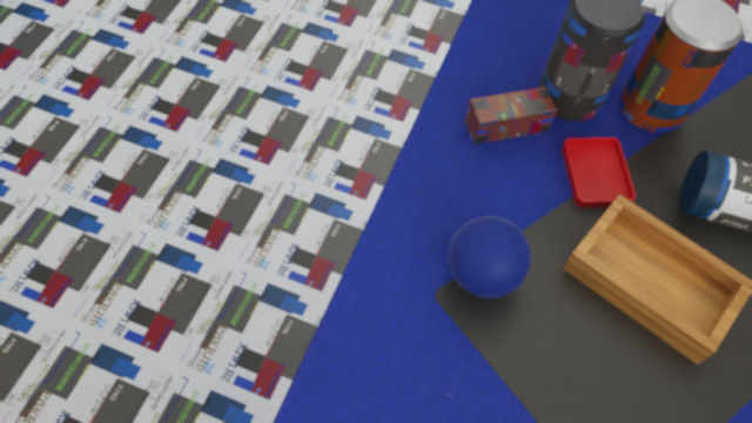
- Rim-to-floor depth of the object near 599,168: 0.8 cm
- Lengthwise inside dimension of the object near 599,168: 6.8 cm
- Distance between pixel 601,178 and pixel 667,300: 13.1 cm
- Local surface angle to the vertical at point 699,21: 90°
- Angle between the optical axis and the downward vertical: 31°
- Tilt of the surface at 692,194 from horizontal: 90°
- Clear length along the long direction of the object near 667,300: 11.2 cm
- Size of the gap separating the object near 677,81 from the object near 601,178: 3.3 cm
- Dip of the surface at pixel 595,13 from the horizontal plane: 0°
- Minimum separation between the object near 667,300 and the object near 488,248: 3.9 cm
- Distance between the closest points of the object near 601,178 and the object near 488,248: 8.7 cm
